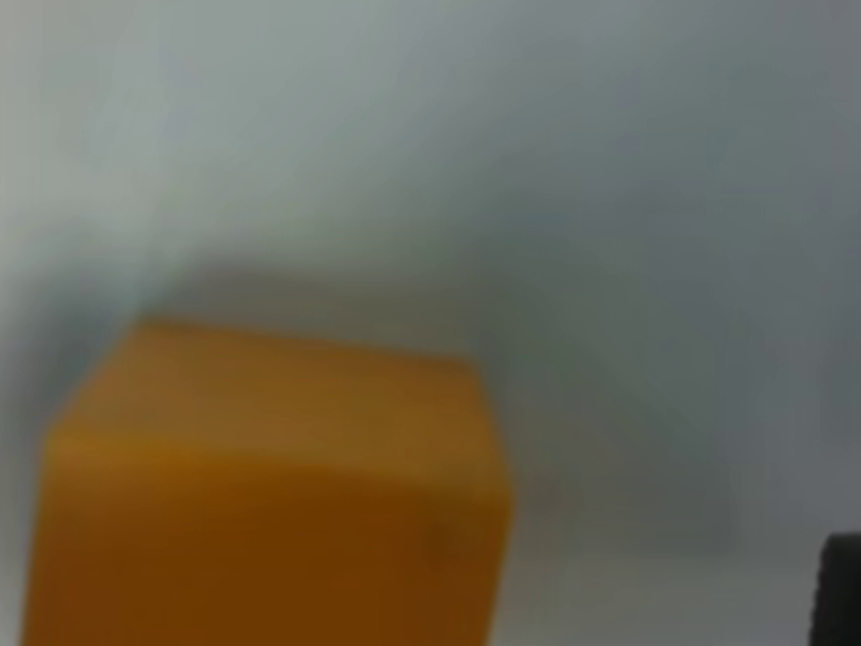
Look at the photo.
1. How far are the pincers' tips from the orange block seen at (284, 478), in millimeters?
34 millimeters
